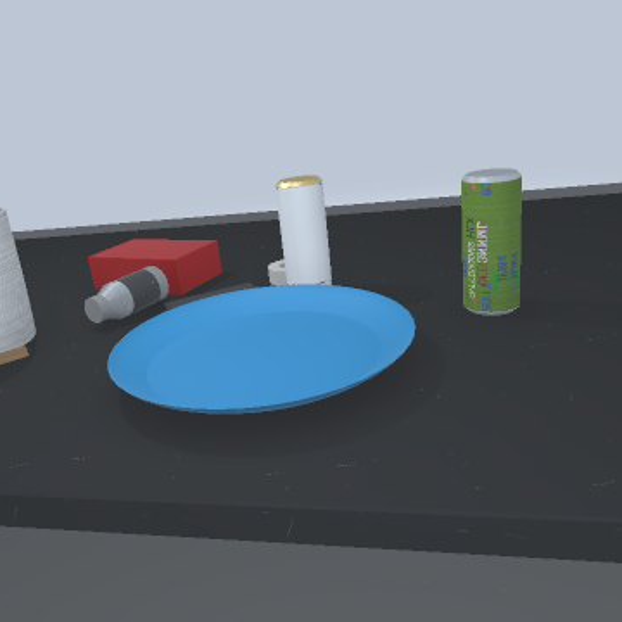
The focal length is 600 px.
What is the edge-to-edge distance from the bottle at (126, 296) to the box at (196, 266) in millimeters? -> 17
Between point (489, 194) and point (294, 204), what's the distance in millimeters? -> 209
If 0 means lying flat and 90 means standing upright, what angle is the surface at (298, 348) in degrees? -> 0
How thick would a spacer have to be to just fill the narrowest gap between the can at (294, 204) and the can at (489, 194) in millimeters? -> 157
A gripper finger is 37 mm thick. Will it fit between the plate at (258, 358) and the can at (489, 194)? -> Yes.
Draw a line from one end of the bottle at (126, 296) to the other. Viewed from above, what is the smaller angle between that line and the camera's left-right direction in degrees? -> 60
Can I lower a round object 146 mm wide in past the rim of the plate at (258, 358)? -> Yes.
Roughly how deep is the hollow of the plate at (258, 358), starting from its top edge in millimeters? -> 20
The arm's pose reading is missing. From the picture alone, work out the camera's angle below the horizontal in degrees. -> 20
